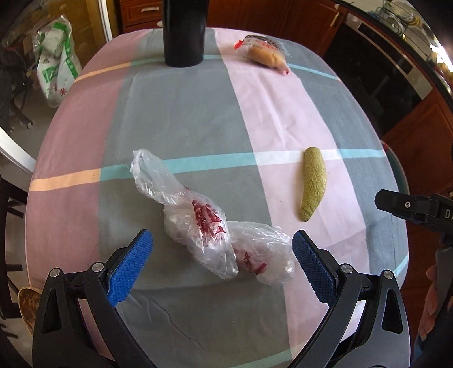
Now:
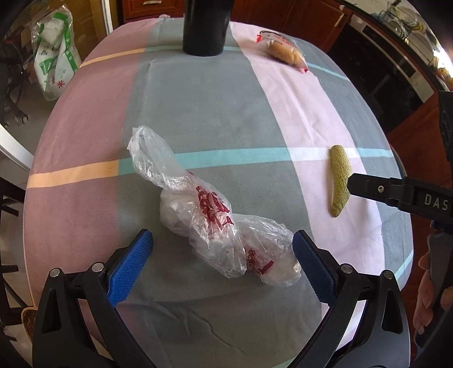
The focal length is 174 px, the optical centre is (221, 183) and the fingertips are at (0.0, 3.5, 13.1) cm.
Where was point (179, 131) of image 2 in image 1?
[151, 142]
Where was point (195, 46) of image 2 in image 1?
[174, 58]
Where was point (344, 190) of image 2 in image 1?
[314, 194]
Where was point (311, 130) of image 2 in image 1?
[284, 133]
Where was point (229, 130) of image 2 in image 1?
[196, 138]
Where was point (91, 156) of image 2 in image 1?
[81, 164]
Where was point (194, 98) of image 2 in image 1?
[168, 110]
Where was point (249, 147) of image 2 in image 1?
[213, 153]
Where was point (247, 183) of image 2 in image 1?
[207, 188]
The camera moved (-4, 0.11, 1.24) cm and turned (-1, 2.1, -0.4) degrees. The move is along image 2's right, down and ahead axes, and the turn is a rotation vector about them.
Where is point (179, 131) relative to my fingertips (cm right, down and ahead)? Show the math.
Same point in image 1: (151, 142)
Lens distortion: too large to triangulate
Depth ≈ 15.0 cm
Right of the camera ≈ -3.8 cm
Down from the camera ≈ -4.8 cm
Offset = (right, down, depth) - fingertips = (-3.8, -4.8, 15.0) - (0.0, 3.5, 13.1) = (-3.8, -8.3, 1.9) cm
Would the fingertips close on that exact spot? no
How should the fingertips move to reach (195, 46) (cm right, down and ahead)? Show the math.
Same point in image 1: (174, 58)
Lens distortion: too large to triangulate
Depth ≈ 18.8 cm
Right of the camera ≈ -3.7 cm
Down from the camera ≈ -19.5 cm
Offset = (right, down, depth) - fingertips = (-3.7, -19.5, 18.8) - (0.0, 3.5, 13.1) = (-3.7, -23.0, 5.7) cm
Would the fingertips close on that exact spot? no
